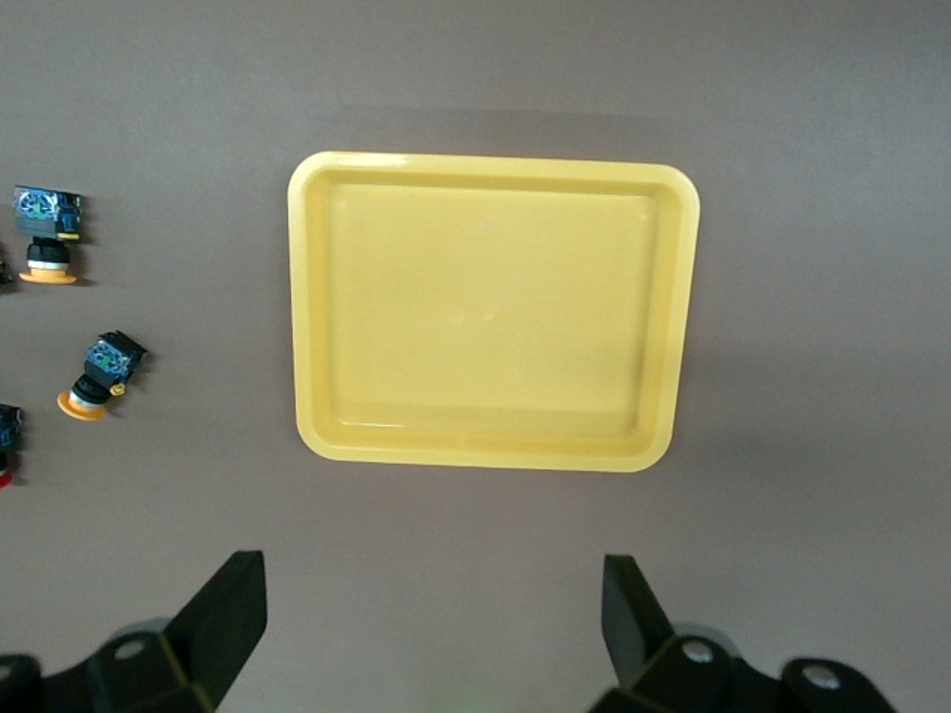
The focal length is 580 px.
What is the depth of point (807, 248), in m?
0.492
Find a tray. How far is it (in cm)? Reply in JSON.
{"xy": [491, 305], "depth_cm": 51.0}
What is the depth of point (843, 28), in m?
0.451
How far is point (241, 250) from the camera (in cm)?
50.2
